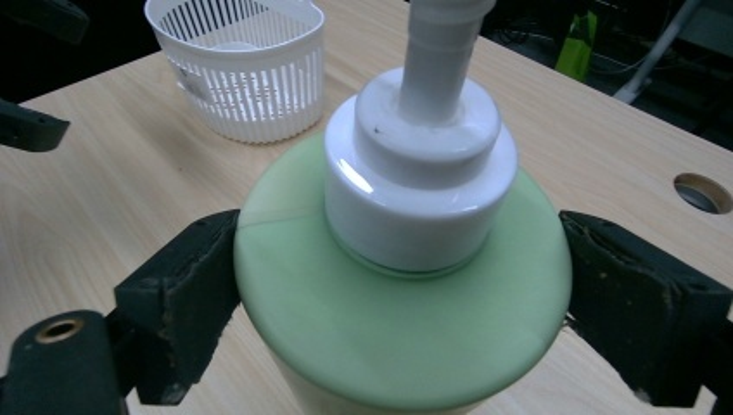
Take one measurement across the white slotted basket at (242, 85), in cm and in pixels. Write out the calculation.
Real size ≈ 12.5 cm
Edges: (175, 71), (322, 71)
Size in pixels = 322 − 175 = 147 px
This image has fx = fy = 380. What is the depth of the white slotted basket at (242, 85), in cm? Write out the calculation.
Depth = focal length × real size / size in pixels = 380 × 12.5 / 147 = 32.3 cm
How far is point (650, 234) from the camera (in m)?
0.318
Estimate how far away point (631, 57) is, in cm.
168.7
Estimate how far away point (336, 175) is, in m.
0.065
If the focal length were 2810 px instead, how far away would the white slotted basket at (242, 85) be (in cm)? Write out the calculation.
Depth = focal length × real size / size in pixels = 2810 × 12.5 / 147 = 238.9 cm
